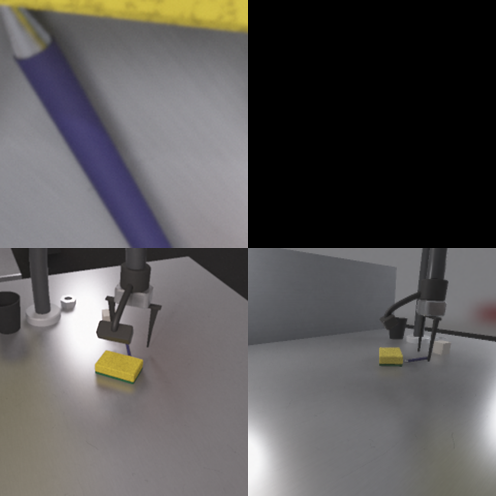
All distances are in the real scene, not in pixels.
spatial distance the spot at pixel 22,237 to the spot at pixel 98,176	0.030 m
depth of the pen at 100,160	0.106 m
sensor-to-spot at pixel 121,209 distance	0.112 m
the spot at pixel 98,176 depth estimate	0.108 m
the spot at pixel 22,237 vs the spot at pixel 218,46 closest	the spot at pixel 218,46
